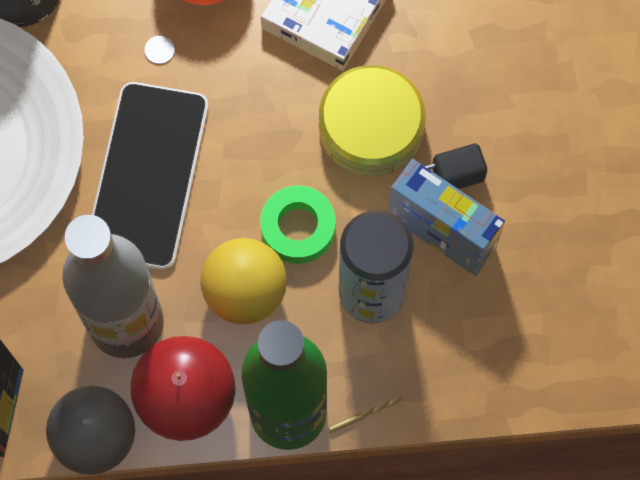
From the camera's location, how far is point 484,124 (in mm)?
1428

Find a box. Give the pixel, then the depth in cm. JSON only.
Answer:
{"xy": [445, 217], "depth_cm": 132.7}

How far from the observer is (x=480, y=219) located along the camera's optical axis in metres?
1.33

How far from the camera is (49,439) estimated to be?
1.31 m

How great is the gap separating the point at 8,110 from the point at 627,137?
0.50m

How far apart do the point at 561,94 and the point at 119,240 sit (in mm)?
411

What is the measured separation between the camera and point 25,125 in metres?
1.42

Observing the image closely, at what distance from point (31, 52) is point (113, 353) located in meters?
0.26

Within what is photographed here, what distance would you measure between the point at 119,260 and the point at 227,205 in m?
0.21

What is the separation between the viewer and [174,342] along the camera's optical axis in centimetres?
131.4

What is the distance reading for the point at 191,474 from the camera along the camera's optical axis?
198.1 centimetres

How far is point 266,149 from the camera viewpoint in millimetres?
1423

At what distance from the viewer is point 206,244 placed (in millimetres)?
1400

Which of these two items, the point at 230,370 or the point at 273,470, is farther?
the point at 273,470

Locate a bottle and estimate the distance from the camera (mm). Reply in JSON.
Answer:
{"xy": [285, 387], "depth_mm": 1190}

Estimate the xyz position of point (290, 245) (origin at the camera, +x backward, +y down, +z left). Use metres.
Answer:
(-1.380, 0.004, 0.023)

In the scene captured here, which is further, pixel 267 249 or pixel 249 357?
pixel 267 249

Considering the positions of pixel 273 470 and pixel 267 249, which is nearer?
pixel 267 249

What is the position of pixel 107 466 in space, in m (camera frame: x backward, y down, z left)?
(-1.308, 0.169, 0.158)
